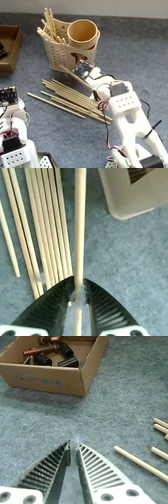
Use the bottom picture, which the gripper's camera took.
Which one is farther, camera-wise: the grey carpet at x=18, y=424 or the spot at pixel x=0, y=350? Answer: I think the spot at pixel x=0, y=350.
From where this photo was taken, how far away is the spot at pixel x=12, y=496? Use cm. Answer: About 7.0 centimetres.
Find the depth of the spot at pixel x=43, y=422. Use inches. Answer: Depth: 9.1 inches.
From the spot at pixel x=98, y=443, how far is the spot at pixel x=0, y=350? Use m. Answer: I get 0.332 metres.
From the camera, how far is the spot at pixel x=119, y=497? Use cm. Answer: Roughly 7.4 centimetres from the viewpoint.
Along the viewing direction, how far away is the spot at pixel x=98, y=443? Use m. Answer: Close to 0.200 metres.
